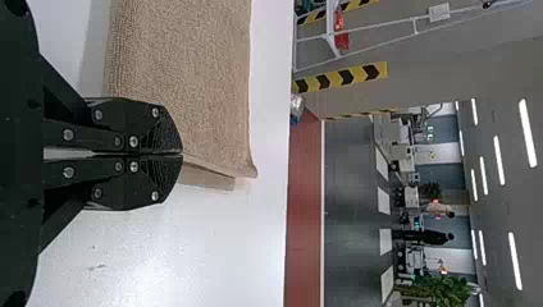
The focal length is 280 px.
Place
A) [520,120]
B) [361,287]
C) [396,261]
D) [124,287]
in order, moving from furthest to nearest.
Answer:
[396,261] → [520,120] → [361,287] → [124,287]

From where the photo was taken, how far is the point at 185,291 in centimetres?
23.9

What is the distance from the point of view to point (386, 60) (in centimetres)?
202.0

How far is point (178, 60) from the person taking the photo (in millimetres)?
242

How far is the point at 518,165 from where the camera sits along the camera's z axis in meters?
5.69

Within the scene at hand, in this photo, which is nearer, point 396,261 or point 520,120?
point 520,120

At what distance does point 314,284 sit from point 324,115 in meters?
1.67

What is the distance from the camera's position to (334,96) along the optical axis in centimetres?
243.0

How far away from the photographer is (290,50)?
0.48 metres

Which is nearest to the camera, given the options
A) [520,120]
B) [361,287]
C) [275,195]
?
[275,195]

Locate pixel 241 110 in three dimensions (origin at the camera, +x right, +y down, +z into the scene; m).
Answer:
(-0.039, -0.047, 0.316)

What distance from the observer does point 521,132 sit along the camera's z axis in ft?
17.65

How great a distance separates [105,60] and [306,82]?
2.22 m

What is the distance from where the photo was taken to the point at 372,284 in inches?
193.52

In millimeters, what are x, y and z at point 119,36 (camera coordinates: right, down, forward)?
(-112, -83, 198)

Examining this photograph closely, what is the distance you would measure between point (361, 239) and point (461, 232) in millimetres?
9341

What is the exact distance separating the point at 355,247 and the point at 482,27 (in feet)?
10.49

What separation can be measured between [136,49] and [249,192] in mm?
196

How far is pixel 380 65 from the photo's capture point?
2.03 metres

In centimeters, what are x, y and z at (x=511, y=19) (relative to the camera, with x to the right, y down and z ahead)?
(143.9, -81.0, 168.5)

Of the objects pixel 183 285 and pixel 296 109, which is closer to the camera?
pixel 183 285

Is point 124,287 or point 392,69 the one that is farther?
point 392,69

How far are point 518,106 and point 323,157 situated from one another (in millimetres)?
4949
